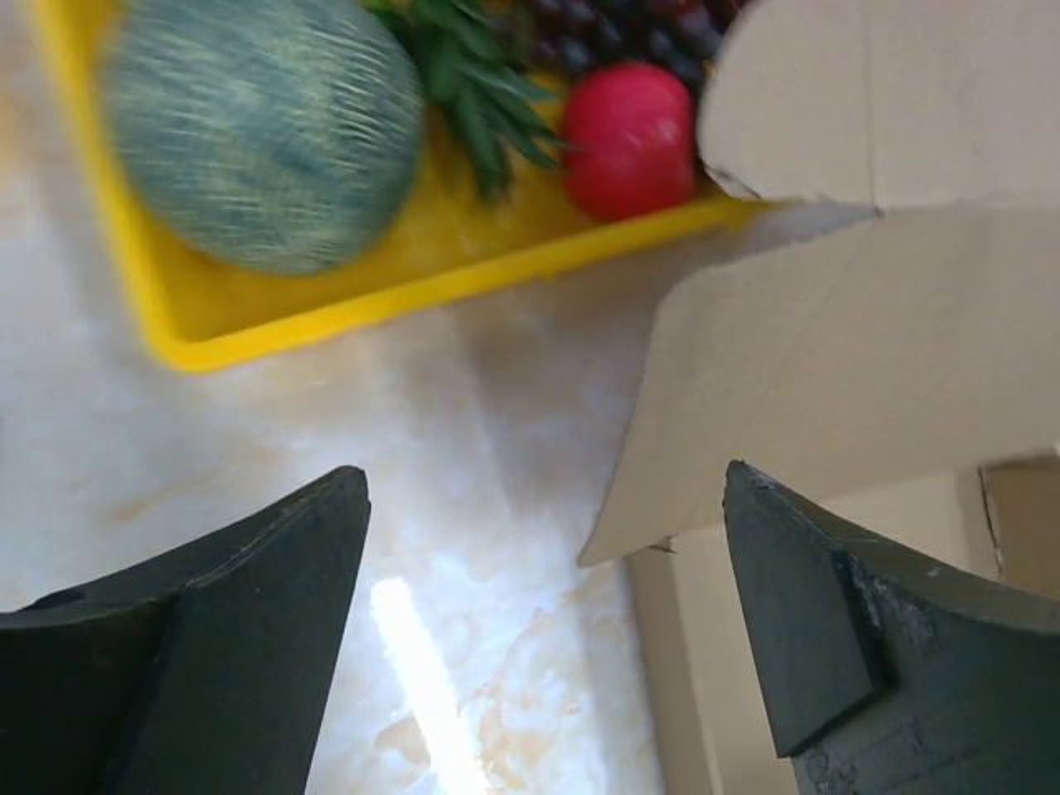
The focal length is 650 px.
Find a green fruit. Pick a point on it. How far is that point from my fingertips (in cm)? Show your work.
Where the fingertips would meet: at (542, 482), depth ≈ 14.9 cm
Green fruit: at (267, 116), depth ≈ 21.2 cm
Ahead = object depth − fingertip depth = 21.2 − 14.9 = 6.3 cm
Right of the fingertips ≈ -9.0 cm
Down from the fingertips ≈ -11.2 cm
Straight-line distance = √(ahead² + right² + down²) = √(6.3² + (-9.0)² + (-11.2)²) = 15.7 cm
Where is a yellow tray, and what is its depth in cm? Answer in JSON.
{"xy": [207, 313], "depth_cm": 28.3}
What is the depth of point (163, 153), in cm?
21.6
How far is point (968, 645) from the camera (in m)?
0.062
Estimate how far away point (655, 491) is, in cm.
24.6
